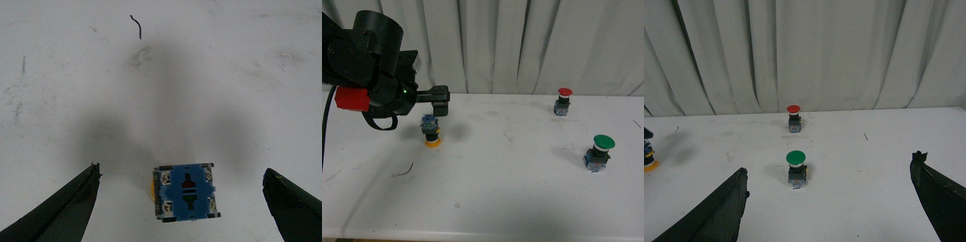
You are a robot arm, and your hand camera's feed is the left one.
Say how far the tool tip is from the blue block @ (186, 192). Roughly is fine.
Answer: 2 centimetres from the fingertips.
